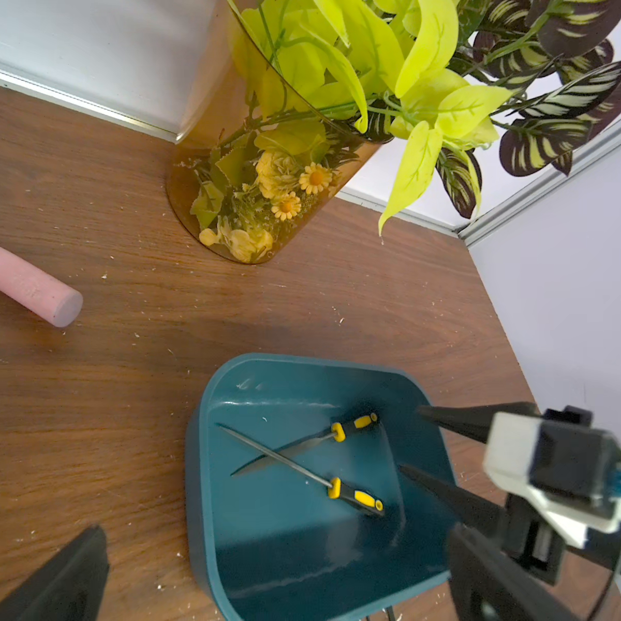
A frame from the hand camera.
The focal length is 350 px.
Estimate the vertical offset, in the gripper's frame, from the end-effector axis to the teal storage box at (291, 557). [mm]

Down: 182 mm

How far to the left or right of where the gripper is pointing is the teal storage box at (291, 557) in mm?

Right: 14 mm

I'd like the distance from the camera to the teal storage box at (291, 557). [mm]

Around 277 mm

